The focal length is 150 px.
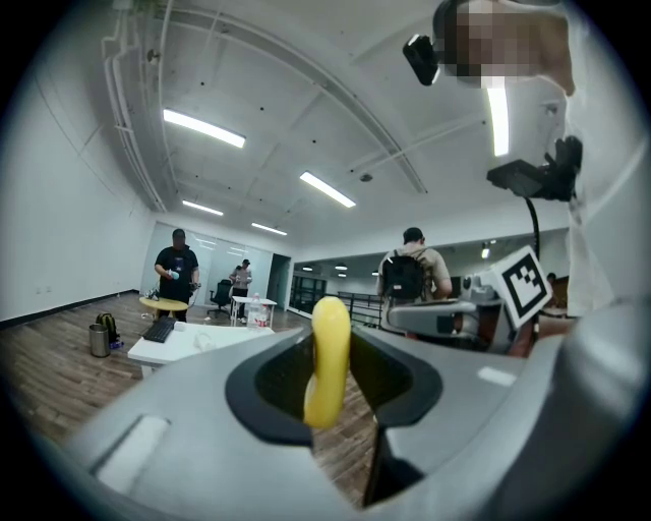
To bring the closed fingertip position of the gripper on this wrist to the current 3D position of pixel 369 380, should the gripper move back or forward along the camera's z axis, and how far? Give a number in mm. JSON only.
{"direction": "back", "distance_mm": 33}

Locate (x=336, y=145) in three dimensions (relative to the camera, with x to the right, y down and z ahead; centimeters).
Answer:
(21.5, -197.1, 246.3)

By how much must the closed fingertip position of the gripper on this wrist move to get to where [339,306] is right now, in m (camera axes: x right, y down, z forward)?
(0.003, -0.015, -0.005)

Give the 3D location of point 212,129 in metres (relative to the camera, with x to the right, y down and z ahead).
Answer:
(-1.378, -1.506, 1.308)

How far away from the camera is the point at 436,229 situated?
2.700 metres

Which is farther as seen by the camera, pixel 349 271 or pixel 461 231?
pixel 349 271

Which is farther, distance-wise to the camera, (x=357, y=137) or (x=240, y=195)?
(x=240, y=195)

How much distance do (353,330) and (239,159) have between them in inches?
162.48

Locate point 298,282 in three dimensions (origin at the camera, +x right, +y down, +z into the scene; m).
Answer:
(-1.041, 1.209, 6.007)

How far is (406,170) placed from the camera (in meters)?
2.503

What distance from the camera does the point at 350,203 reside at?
9.439 ft

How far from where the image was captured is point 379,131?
1873mm

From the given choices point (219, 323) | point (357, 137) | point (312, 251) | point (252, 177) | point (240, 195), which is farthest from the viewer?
point (312, 251)

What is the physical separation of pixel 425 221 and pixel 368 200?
1615mm

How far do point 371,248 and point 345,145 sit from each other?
7.896ft

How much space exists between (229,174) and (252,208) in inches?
58.46

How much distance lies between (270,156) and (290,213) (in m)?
2.490

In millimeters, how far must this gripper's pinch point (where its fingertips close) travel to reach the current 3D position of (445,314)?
124

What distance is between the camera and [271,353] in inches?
2.57

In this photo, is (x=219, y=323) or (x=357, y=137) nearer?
(x=357, y=137)

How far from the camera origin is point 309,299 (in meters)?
5.715

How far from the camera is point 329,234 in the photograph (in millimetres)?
5044

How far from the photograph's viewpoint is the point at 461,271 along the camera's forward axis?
3312 millimetres

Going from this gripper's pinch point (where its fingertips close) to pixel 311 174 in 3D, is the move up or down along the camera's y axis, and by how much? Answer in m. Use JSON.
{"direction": "up", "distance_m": 1.252}

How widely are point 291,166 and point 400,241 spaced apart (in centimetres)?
299.0

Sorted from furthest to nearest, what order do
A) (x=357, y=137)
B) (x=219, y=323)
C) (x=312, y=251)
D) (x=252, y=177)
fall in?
(x=312, y=251)
(x=252, y=177)
(x=219, y=323)
(x=357, y=137)

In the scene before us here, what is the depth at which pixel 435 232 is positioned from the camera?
8.889 ft
